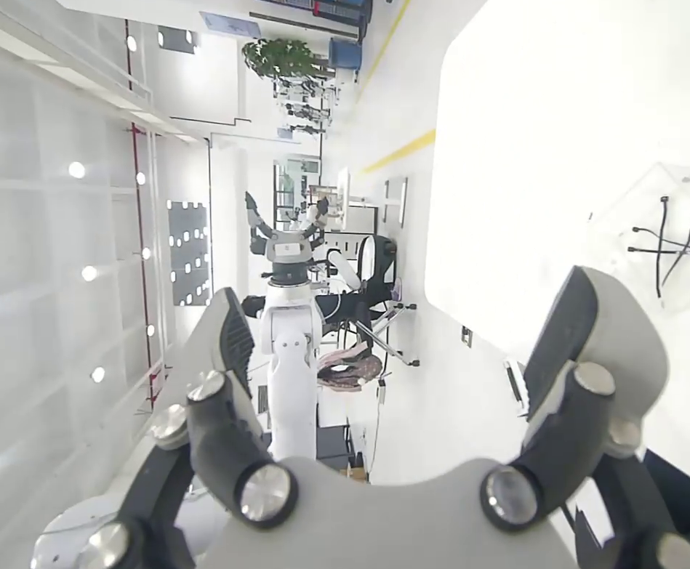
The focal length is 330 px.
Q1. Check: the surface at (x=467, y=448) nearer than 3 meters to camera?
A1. Yes.

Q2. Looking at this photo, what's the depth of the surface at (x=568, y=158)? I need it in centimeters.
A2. 34.4 centimeters.

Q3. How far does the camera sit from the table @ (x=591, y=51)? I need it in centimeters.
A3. 30.6 centimeters.

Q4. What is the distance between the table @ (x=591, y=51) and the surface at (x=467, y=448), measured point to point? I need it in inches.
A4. 80.6 inches.

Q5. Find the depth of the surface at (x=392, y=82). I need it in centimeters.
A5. 339.7 centimeters.

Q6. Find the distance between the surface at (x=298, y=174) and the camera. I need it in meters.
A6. 6.952 meters.

